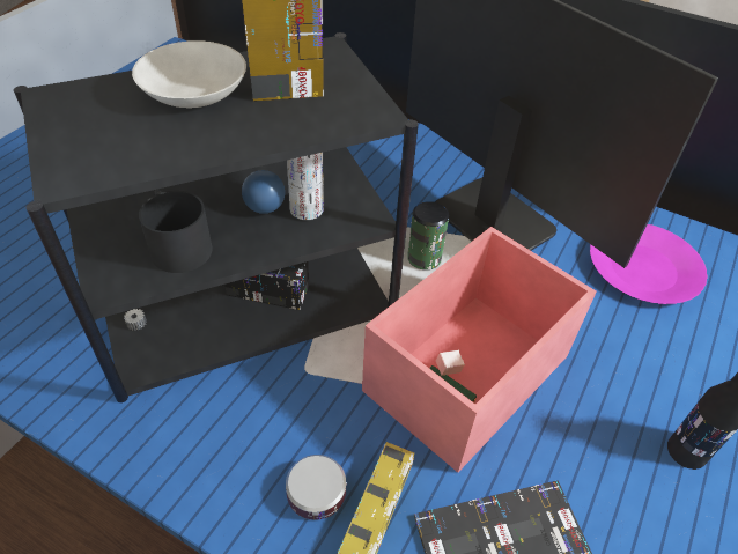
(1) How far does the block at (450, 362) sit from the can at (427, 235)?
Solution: About 0.255 metres
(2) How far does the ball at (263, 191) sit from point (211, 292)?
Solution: About 0.274 metres
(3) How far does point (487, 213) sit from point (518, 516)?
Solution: About 0.608 metres
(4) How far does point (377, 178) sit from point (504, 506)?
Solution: About 0.759 metres
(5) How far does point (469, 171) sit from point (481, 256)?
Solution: About 0.412 metres
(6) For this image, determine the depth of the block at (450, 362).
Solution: About 1.011 metres
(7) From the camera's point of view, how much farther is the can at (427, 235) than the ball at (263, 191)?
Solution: About 0.193 metres
